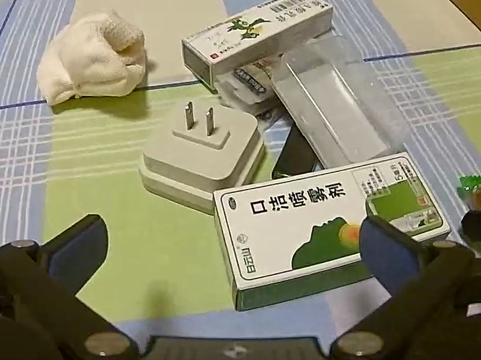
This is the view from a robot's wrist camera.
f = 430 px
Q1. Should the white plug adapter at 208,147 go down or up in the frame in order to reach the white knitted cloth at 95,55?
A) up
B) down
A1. A)

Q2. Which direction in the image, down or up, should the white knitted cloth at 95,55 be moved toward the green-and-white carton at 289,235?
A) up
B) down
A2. B)

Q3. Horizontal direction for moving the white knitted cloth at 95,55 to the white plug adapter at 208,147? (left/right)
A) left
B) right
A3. B)

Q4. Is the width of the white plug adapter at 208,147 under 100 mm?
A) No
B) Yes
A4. B)

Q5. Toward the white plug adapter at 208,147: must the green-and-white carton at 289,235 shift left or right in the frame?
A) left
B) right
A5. A)

